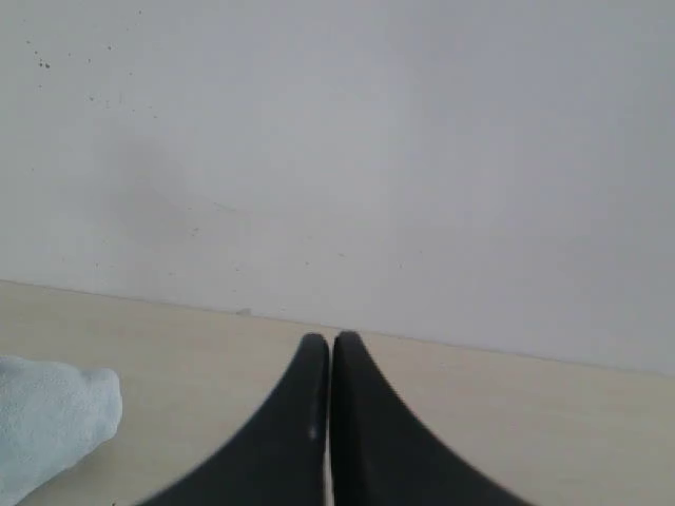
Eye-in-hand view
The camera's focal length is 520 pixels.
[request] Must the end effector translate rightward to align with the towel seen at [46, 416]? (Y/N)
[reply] N
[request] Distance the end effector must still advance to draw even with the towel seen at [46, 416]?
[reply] 8.0 in more.
